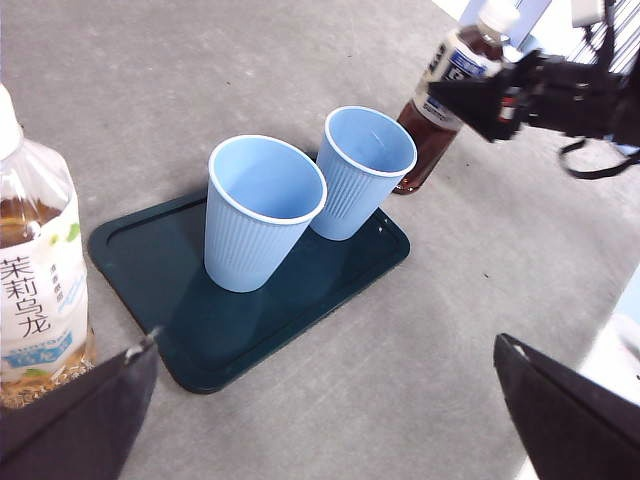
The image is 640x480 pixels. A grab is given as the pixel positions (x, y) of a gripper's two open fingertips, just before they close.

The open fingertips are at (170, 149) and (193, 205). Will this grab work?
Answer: No

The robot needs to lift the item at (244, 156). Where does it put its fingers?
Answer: [[206, 228], [322, 216]]

